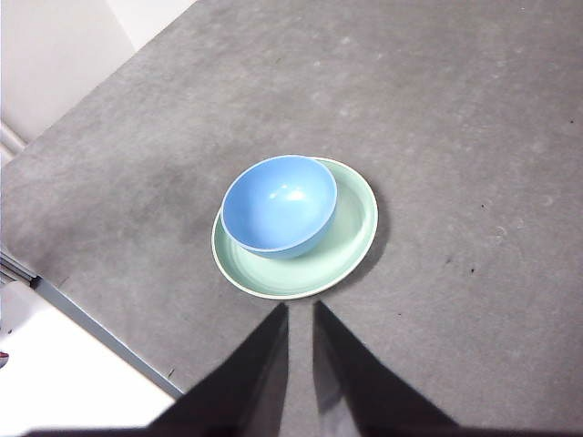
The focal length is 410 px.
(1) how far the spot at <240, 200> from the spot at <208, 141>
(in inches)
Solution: approx 7.5 in
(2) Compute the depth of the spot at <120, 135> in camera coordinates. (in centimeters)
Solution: 69.9 cm or so.
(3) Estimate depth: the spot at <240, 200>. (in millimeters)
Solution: About 491 mm.
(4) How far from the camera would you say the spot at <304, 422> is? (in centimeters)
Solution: The spot at <304, 422> sits about 37.4 cm away.
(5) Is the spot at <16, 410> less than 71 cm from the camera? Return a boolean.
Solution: True
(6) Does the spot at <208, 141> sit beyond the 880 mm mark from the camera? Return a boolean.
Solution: False
